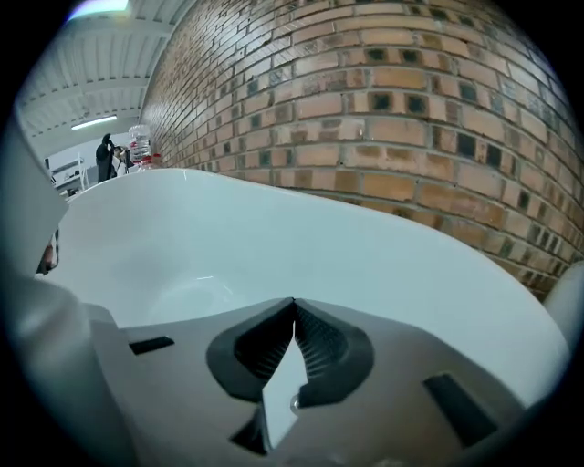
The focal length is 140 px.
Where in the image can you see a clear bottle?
[139,147]

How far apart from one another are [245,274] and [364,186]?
17.14 inches

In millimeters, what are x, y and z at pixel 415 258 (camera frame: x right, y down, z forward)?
(214, 47, 191)

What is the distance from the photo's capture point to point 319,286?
1.075 ft

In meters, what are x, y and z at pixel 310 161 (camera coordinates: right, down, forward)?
(0.044, -0.170, 0.314)

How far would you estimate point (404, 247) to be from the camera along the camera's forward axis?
20.4cm

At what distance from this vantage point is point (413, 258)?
0.193 meters

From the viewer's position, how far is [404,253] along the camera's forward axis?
0.672 feet

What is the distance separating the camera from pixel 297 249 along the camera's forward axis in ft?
1.121

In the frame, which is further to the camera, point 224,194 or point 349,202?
point 224,194

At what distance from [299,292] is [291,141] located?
0.402 metres

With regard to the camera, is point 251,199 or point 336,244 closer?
point 336,244

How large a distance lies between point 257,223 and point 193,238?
35.3 cm

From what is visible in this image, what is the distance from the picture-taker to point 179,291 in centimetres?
46.8

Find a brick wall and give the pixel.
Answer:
(384, 109)

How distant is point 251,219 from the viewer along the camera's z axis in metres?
0.399

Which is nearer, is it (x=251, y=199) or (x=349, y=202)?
(x=349, y=202)

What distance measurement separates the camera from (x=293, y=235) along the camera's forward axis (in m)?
0.340

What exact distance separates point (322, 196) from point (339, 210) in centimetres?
8.1
